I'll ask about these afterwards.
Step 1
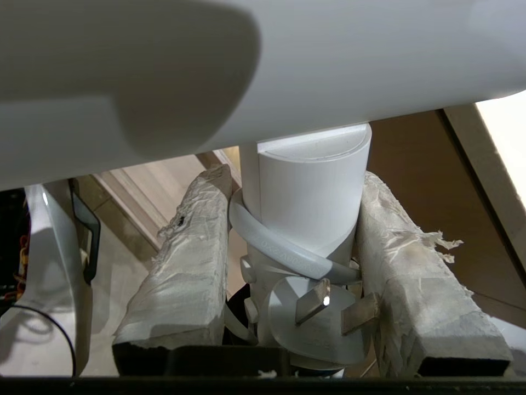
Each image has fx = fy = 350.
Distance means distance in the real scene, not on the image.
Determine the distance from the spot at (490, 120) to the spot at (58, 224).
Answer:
Around 31.0 inches
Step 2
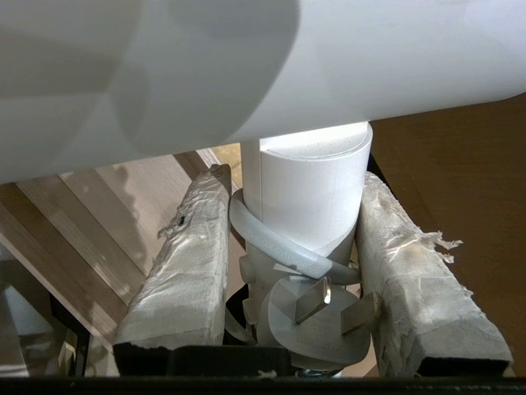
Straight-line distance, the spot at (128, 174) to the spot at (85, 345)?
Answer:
Around 11.7 inches
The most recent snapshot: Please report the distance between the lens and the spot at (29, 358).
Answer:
Around 19.8 inches
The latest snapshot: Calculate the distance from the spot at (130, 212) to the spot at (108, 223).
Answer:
Around 1.3 inches
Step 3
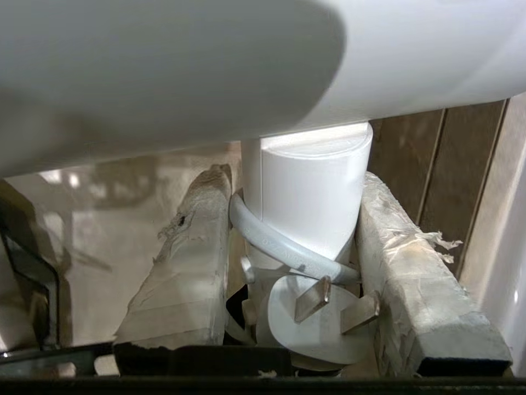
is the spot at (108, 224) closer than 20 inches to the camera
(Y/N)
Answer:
N
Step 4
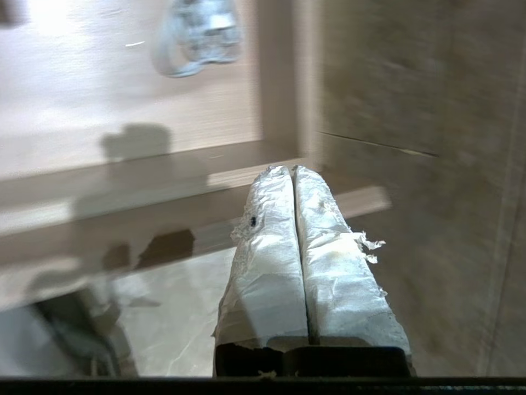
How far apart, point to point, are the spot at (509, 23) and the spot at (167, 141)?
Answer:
Around 14.2 inches
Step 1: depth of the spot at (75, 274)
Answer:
Around 30.2 inches
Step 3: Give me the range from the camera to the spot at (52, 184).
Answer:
Around 27.3 inches
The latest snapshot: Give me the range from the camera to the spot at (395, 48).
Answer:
Around 15.6 inches
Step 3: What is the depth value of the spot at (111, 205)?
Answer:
Around 29.6 inches
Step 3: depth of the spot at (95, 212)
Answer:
Around 29.3 inches
